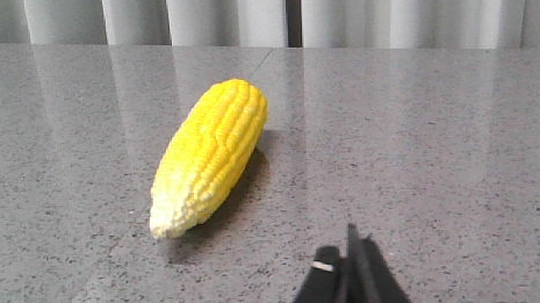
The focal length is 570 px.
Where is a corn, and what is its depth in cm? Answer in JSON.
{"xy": [209, 150], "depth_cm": 33.1}
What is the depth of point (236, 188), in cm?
37.1
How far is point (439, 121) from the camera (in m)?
0.482
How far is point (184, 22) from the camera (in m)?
0.747
